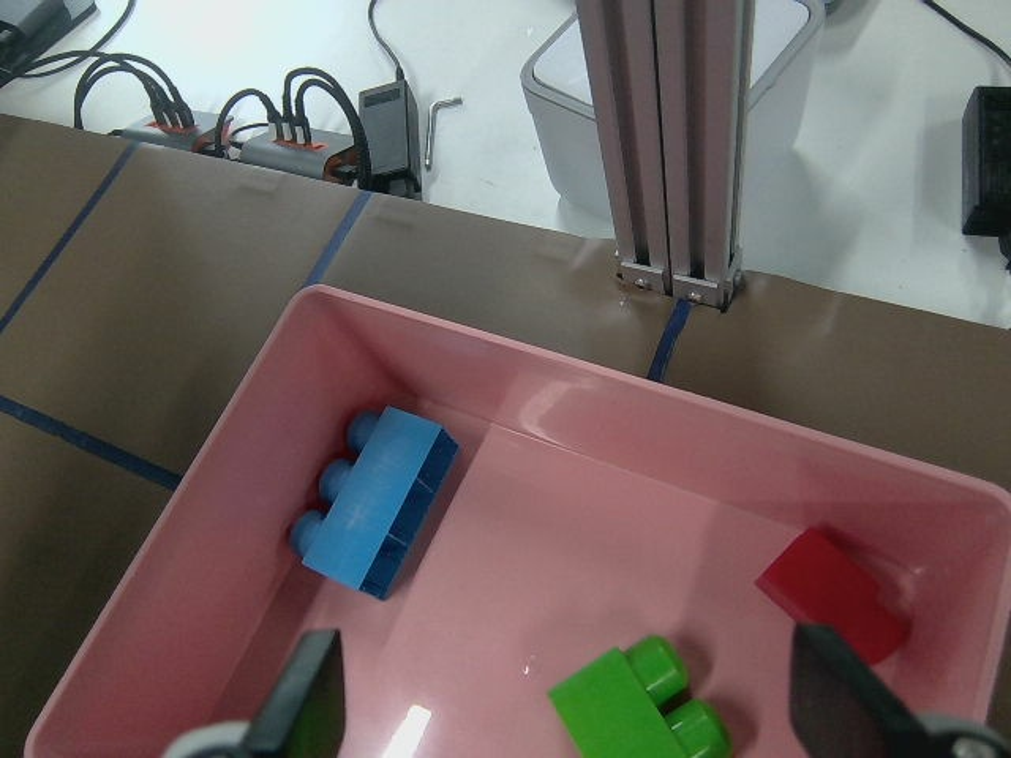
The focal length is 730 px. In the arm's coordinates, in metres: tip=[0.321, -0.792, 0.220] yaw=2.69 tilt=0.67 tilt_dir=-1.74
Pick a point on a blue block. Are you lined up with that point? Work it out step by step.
Blue block: at (381, 493)
Spot straight below the gripper: (634, 720)
Gap right in the image ≈ -0.121 m
Gap up in the image ≈ 0.111 m
Image right, in the arm's axes = (cos(yaw), sin(yaw)) = (cos(2.69), sin(2.69)) = (-0.900, 0.436)
Image up, in the arm's axes = (-sin(yaw), cos(yaw)) = (-0.436, -0.900)
Move = gap right × image right + gap up × image up = -0.121 × (-0.900, 0.436) + 0.111 × (-0.436, -0.900) = (0.061, -0.153) m
Target = tip + move = (0.321, -0.792) + (0.061, -0.153) = (0.382, -0.945) m
Length of the move = √(0.061² + (-0.153)²) = 0.165 m
Lined up (within 0.02 m)? 0.165 ≥ 0.02, so no
